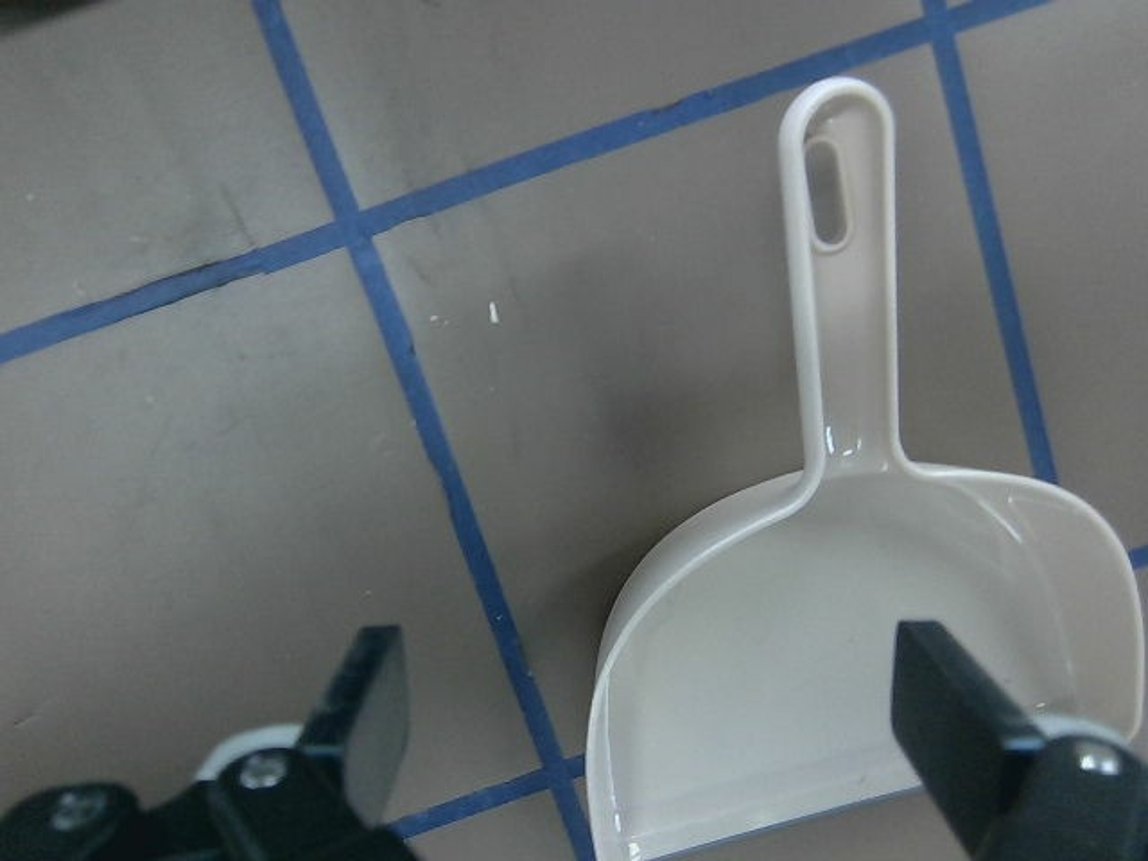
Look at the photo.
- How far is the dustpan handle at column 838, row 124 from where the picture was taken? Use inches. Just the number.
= 9.6
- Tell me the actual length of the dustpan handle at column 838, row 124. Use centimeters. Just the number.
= 12.8
